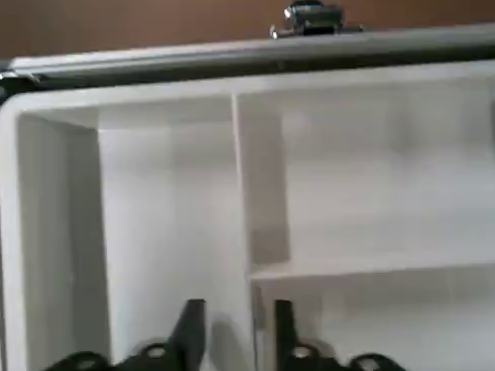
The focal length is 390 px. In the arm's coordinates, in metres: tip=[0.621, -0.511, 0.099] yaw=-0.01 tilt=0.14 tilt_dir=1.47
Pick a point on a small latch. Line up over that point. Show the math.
Small latch: pixel (307, 15)
Where the gripper would land: (242, 313)
Offset right in the picture: about 0.025 m
Offset up in the picture: about 0.115 m
Picture right, in the arm's axes = (cos(yaw), sin(yaw)) = (cos(-0.01), sin(-0.01)) = (1.000, -0.010)
Picture up, in the arm's axes = (-sin(yaw), cos(yaw)) = (0.010, 1.000)
Move = offset right * picture right + offset up * picture up = 0.025 * (1.000, -0.010) + 0.115 * (0.010, 1.000) = (0.026, 0.115) m
Target = tip + move = (0.621, -0.511) + (0.026, 0.115) = (0.647, -0.396) m
Distance to move = sqrt(0.026^2 + 0.115^2) = 0.118 m
Lined up to begin with (within 0.02 m)? 0.118 >= 0.02, so no
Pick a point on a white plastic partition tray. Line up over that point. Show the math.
White plastic partition tray: pixel (399, 200)
Where the gripper would land: (242, 313)
Offset right in the picture: about 0.066 m
Offset up in the picture: about 0.049 m
Picture right, in the arm's axes = (cos(yaw), sin(yaw)) = (cos(-0.01), sin(-0.01)) = (1.000, -0.010)
Picture up, in the arm's axes = (-sin(yaw), cos(yaw)) = (0.010, 1.000)
Move = offset right * picture right + offset up * picture up = 0.066 * (1.000, -0.010) + 0.049 * (0.010, 1.000) = (0.066, 0.048) m
Target = tip + move = (0.621, -0.511) + (0.066, 0.048) = (0.687, -0.463) m
Distance to move = sqrt(0.066^2 + 0.048^2) = 0.082 m
Lined up to begin with (within 0.02 m)? 0.082 >= 0.02, so no
